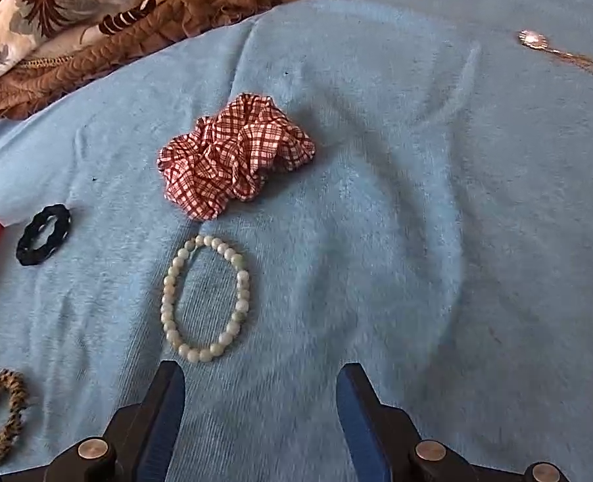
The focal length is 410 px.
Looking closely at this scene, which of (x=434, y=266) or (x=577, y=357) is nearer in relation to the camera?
(x=577, y=357)

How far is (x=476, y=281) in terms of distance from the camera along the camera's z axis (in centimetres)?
14.7

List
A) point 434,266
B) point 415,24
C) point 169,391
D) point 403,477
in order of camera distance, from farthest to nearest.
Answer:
1. point 415,24
2. point 434,266
3. point 169,391
4. point 403,477

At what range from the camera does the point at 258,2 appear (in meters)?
0.429

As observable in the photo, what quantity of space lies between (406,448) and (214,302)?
0.406 ft

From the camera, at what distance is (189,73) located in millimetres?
360

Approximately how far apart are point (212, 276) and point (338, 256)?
0.063m

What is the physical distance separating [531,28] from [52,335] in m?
0.400

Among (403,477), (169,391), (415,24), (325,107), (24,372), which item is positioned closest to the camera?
(403,477)

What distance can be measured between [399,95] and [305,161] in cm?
7.7

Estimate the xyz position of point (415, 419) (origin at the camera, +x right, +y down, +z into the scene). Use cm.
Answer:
(4.1, 5.9, 12.2)

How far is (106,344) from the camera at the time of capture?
0.616 ft

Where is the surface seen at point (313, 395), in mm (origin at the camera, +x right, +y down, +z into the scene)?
(7, 57, 141)

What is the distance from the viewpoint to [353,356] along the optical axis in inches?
5.74

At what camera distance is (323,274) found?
0.174 m

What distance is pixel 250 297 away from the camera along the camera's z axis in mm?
179

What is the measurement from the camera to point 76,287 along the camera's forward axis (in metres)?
0.224

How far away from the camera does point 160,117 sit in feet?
1.052

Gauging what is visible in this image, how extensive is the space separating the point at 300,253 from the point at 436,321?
7.1cm

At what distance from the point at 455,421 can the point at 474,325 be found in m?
0.036

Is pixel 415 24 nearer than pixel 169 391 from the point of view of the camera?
No

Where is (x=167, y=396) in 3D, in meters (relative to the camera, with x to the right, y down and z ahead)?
(-0.033, 0.041, 0.096)

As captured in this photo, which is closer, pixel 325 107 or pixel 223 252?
pixel 223 252
